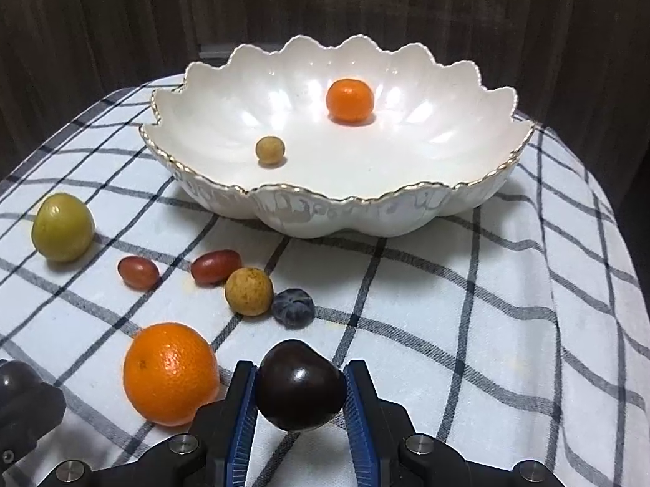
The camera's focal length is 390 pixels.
Query: If the green fruit @ (62, 227) were stacked directly on top of the blueberry, which way would the green fruit @ (62, 227) have to shift sideways in the image: left or right?
Result: right
Query: In which direction, leftward or rightward from the camera, would a sideways sweep of the green fruit @ (62, 227) bring it into contact with the big orange @ (171, 373)?
Result: rightward
Query: If this photo were flipped top to bottom, would the big orange @ (171, 373) appear to the left or right of the small tan fruit @ (270, 149)?
Result: left
